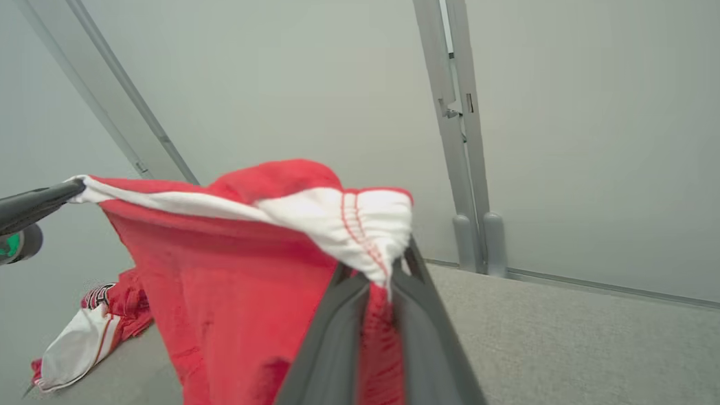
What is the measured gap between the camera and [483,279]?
438 millimetres

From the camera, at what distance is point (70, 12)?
976 millimetres

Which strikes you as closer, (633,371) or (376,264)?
(376,264)

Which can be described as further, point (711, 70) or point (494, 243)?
point (494, 243)

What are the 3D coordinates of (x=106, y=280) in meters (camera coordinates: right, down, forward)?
(-0.778, 0.242, 1.038)

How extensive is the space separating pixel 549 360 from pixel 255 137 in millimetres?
850

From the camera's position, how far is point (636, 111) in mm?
468

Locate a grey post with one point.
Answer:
(454, 133)

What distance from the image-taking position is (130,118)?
111.7cm

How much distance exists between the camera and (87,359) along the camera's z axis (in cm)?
51.8

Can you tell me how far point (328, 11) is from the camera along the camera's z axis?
0.61 meters

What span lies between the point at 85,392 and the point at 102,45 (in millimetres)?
1013

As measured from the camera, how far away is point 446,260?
85.7 centimetres

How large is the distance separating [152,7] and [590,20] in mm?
947

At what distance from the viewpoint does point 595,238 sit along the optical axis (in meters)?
0.62

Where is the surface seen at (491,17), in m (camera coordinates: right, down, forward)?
(0.196, -0.275, 0.496)

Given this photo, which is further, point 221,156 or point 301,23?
point 221,156

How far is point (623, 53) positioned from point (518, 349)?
41.3cm
